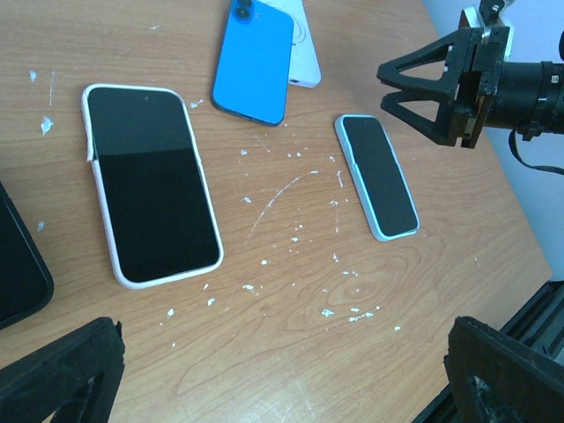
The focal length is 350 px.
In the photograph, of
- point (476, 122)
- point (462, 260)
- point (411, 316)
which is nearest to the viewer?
point (476, 122)

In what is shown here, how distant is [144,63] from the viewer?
28.8 centimetres

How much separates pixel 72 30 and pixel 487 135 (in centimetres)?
69.5

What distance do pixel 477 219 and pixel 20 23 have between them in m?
0.57

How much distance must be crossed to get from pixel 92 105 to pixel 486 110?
30.7 cm

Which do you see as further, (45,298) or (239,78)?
(239,78)

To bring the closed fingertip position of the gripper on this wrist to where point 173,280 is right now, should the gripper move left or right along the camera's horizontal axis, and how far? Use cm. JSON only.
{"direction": "left", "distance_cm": 7.4}

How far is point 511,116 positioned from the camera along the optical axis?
0.961 ft

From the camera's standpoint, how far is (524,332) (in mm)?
482

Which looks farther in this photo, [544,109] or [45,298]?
[544,109]

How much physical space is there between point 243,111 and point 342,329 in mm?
217

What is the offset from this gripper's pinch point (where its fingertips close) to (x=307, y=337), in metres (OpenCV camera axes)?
(0.023, 0.070, 0.195)

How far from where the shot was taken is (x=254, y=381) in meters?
0.25

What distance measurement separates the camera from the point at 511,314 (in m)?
0.48

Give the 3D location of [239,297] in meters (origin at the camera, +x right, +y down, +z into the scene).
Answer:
(-0.031, 0.066, 0.267)

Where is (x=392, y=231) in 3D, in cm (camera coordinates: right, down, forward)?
(12.4, 2.1, 37.7)

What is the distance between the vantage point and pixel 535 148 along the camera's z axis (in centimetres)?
61.4

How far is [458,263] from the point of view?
1.469ft

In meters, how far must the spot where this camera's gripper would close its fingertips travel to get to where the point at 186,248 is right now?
0.16

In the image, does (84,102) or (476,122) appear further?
(476,122)

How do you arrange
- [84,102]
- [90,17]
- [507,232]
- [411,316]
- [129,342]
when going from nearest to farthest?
[129,342] < [84,102] < [90,17] < [411,316] < [507,232]

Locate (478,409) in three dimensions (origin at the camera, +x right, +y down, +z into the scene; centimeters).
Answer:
(4.6, 4.6, 7.9)

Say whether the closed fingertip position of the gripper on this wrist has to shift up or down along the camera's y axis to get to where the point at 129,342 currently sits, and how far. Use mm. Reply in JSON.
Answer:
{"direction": "down", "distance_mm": 47}

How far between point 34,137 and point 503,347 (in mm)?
270

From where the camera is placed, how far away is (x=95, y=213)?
0.23 metres

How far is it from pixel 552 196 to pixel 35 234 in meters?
0.75

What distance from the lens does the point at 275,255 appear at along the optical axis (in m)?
0.30
